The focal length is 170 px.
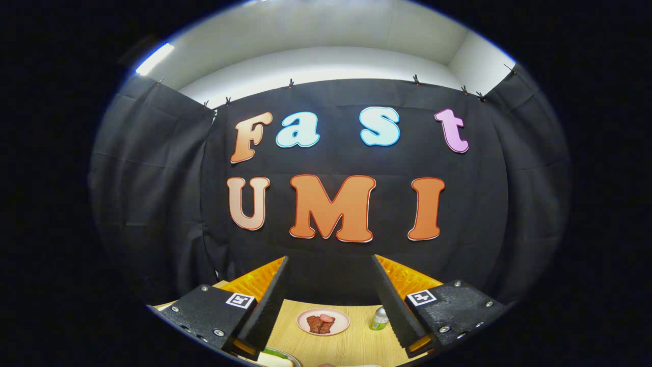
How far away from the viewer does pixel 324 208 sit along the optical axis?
65.8 cm

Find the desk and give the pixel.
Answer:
[351,346]

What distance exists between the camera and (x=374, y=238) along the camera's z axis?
1.987 feet

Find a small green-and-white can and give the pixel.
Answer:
[379,318]

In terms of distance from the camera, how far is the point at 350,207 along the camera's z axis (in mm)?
630

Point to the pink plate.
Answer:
[323,321]

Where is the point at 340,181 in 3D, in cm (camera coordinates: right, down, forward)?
(3.6, -4.0, 64.8)

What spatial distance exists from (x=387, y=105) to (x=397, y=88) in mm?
143

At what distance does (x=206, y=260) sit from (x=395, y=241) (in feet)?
3.741

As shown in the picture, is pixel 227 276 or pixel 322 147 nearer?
pixel 322 147

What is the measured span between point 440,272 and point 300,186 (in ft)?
2.532

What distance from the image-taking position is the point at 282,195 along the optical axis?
0.724 m

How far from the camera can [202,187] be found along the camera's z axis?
876mm

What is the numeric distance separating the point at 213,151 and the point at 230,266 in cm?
89.4

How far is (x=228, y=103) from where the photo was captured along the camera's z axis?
90.2 centimetres

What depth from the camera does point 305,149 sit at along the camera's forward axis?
0.704 metres

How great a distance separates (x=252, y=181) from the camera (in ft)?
2.556

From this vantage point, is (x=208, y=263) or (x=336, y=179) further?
(x=208, y=263)

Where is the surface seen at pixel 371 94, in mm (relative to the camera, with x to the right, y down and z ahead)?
(191, -512, 645)

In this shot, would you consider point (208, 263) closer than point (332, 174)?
No
